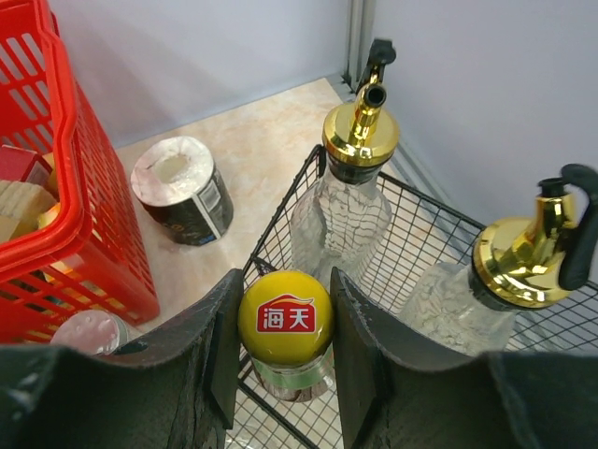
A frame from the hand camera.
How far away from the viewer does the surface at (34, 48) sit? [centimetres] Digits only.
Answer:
39.9
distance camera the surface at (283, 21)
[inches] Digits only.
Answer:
21.5
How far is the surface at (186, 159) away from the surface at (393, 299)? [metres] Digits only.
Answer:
0.292
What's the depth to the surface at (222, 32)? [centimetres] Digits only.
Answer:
52.3
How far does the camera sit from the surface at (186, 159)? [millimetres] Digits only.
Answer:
424
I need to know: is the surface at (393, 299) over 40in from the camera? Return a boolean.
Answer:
False
